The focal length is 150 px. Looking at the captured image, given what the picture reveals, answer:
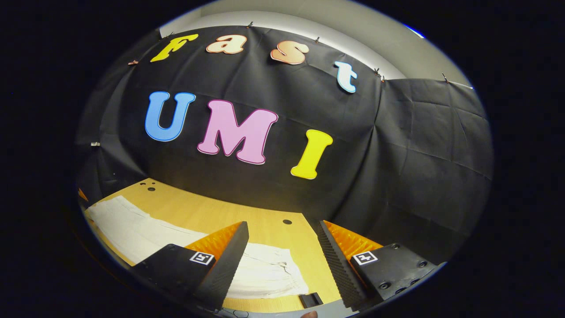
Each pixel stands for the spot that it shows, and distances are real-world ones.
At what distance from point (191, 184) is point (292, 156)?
0.41 m

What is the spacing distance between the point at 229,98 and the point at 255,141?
0.614ft

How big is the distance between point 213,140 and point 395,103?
817 millimetres

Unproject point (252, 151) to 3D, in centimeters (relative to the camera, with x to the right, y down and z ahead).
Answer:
(-10.5, -4.1, 46.6)

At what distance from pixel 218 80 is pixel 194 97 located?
10.4 centimetres

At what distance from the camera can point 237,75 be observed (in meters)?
0.37

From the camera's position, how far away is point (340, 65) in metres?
0.41

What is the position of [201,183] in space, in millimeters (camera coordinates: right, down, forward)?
(-308, 91, 460)

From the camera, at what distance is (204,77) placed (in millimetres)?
339

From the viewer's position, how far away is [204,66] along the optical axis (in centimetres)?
32.1

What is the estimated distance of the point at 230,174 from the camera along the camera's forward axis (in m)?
0.48

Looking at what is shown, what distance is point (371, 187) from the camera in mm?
576

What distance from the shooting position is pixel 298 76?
1.338 feet

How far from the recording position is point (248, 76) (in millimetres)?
377

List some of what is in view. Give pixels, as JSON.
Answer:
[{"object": "black cloth wall", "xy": [397, 154]}]

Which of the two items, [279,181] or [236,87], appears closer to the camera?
[236,87]
